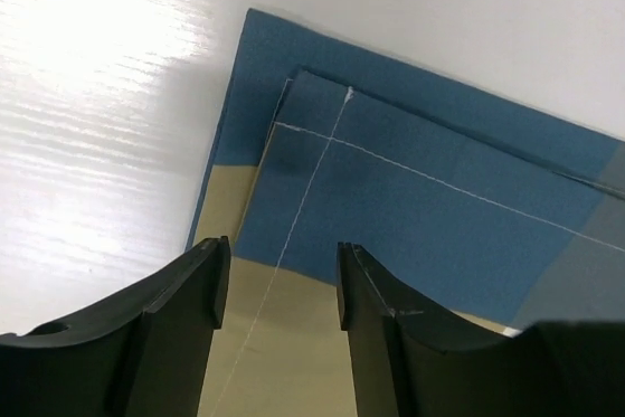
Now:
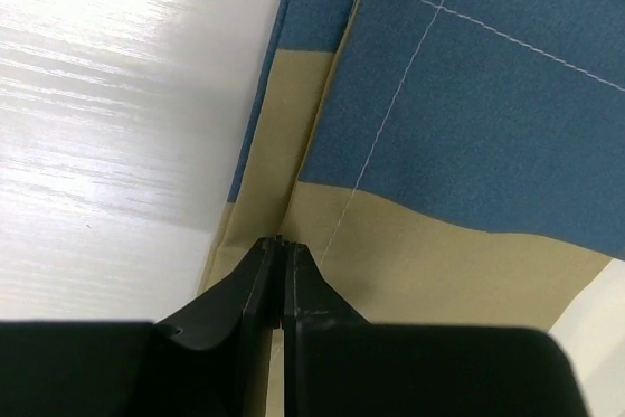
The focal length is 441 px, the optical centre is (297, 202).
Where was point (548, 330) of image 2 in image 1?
hidden
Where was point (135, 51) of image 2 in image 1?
[134, 141]
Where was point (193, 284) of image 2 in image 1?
hidden
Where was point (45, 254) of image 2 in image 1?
[55, 292]
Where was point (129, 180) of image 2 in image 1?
[124, 234]
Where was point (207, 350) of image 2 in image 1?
on the gripper
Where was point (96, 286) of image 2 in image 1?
hidden
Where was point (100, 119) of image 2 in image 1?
[106, 188]
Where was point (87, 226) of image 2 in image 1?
[90, 270]
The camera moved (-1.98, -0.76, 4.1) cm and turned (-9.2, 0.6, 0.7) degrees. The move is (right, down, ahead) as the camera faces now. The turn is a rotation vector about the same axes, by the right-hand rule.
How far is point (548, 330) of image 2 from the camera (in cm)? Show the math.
Match in image 1: hidden, so can't triangulate
Depth ≈ 19.7 cm
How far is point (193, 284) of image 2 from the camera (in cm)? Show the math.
Match in image 1: hidden, so can't triangulate
Depth ≈ 15.8 cm
